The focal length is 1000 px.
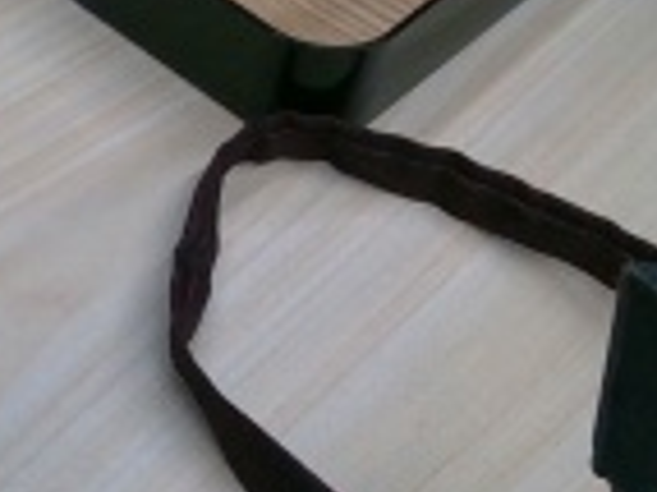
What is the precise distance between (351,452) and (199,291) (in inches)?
1.75

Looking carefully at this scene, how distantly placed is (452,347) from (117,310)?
6.9 centimetres

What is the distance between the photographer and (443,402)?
20.2cm

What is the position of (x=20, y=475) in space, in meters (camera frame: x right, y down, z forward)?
(-0.056, 0.042, 0.174)

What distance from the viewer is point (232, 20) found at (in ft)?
0.724

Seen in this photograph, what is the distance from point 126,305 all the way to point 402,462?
0.205 ft

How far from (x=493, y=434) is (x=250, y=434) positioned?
0.161 feet

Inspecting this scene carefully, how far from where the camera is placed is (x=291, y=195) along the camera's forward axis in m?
0.228

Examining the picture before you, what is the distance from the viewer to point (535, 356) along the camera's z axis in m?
0.214

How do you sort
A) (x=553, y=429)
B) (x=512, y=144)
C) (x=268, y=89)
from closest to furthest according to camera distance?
(x=553, y=429), (x=268, y=89), (x=512, y=144)

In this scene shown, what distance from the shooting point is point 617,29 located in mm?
287

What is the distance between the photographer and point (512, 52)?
0.896 feet

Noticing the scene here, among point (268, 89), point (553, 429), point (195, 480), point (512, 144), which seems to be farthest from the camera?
point (512, 144)

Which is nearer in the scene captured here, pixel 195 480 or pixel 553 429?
pixel 195 480

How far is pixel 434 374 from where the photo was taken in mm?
206

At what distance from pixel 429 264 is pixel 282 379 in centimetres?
4.6

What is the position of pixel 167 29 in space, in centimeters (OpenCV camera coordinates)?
(-3.9, -5.1, 23.6)

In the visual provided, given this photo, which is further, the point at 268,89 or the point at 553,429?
the point at 268,89

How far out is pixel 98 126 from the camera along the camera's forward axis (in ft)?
0.753

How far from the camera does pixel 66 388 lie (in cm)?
18.7

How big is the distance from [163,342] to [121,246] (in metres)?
0.025

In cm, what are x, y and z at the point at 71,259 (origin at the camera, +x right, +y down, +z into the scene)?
(-5.4, 0.3, 20.5)
